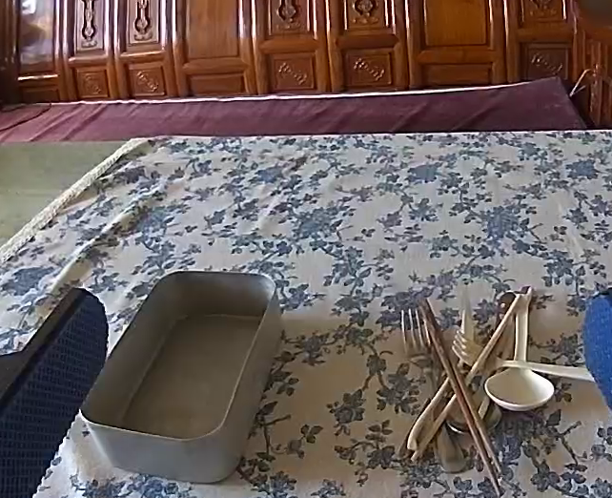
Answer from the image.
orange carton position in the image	Not in frame
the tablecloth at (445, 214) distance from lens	72.3cm
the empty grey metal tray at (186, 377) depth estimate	52.7cm
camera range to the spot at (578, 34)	132.7cm
